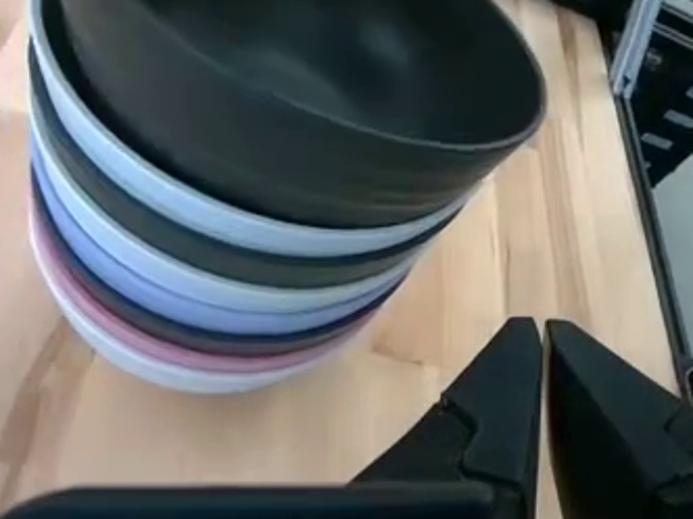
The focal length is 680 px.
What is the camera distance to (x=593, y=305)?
459 millimetres

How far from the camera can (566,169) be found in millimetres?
523

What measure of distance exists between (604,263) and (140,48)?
40.6 cm

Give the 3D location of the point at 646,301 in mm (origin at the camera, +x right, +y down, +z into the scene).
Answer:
(224, 32, 478)

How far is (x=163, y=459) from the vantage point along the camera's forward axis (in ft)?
1.052

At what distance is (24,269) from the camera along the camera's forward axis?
1.131ft

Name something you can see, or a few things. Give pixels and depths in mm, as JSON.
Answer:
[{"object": "top black bowl", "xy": [297, 36], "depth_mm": 280}]

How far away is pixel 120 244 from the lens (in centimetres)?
21.0

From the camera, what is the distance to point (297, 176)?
17.2 cm

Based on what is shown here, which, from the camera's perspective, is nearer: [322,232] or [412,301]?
[322,232]

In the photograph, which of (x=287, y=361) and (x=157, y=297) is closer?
(x=157, y=297)

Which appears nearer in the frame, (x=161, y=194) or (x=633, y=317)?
(x=161, y=194)

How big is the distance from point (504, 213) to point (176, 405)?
254mm

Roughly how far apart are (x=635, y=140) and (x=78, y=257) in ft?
1.652

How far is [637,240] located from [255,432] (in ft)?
1.106

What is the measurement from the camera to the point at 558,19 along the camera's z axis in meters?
0.639

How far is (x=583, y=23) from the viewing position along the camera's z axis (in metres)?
0.655

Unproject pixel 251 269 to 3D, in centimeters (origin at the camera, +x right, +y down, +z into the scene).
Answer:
(-2.6, 0.3, 20.2)
